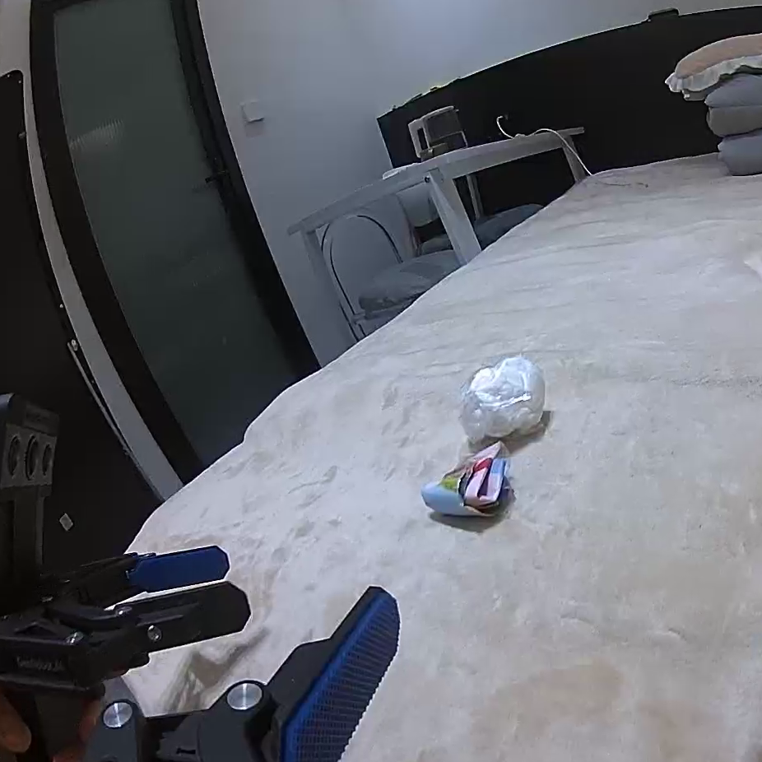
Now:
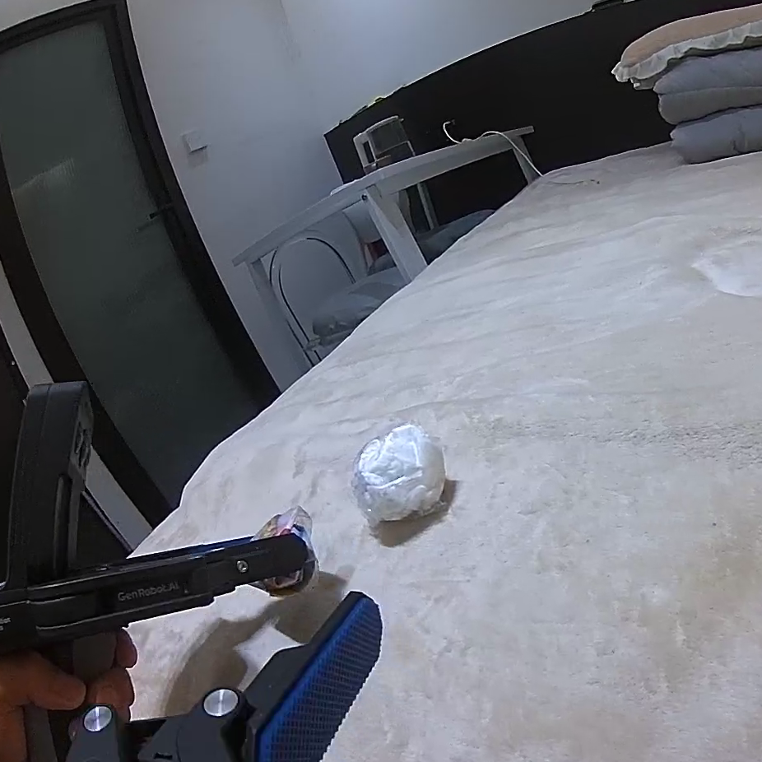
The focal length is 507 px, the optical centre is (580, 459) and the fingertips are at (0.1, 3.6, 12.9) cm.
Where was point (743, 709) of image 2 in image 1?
out of view
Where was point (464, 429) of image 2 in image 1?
[557, 371]
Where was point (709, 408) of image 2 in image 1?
out of view
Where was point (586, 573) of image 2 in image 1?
[673, 475]
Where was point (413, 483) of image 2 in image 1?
[519, 405]
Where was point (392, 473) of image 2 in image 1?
[503, 394]
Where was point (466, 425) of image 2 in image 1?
[559, 367]
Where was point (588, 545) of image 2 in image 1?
[673, 456]
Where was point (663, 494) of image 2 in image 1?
[733, 423]
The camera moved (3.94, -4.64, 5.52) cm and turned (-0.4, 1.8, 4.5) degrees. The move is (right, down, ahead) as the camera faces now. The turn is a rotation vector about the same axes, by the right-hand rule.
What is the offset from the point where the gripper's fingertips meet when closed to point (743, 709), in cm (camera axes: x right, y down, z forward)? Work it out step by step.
Match in image 1: out of view, so can't triangulate
Depth ≈ 14.7 cm
Right of the camera ≈ 5.4 cm
Down from the camera ≈ 8.3 cm
Offset = (right, down, depth) - fingertips = (5.4, 8.3, 14.7) - (0.1, 3.6, 12.9) = (5.3, 4.7, 1.8) cm
Between the fingers? no
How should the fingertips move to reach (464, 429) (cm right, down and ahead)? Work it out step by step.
Match in image 1: (557, 371)
Lens distortion: small
Without the rotation = (557, 371) rotated by (0.4, -1.8, -4.5) degrees = (534, 370)
Disparity in x = 534 - 464 = 70 px
Pixels from centre = 534 - 580 = -46 px
Depth = (focal length * move right - pixels from centre * move ahead) / disparity = (507 * 3.94 - (-46) * 5.52) / 70 = (1997.58 - (-253.92)) / 70 = 2251.5 / 70 = 32.2 cm
Right of the camera ≈ -7.5 cm
Down from the camera ≈ -1.9 cm
Offset = (right, down, depth) - fingertips = (-7.5, -1.9, 32.2) - (0.1, 3.6, 12.9) = (-7.6, -5.5, 19.3) cm
Between the fingers? no
